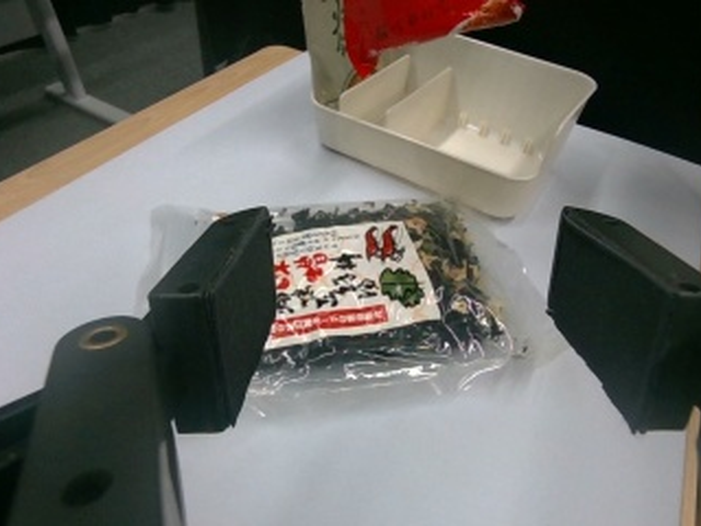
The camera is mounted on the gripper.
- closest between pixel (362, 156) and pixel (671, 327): Pixel (671, 327)
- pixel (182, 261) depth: 3 in
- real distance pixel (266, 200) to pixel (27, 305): 7 in
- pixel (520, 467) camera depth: 10 in
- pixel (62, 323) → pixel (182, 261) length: 11 in
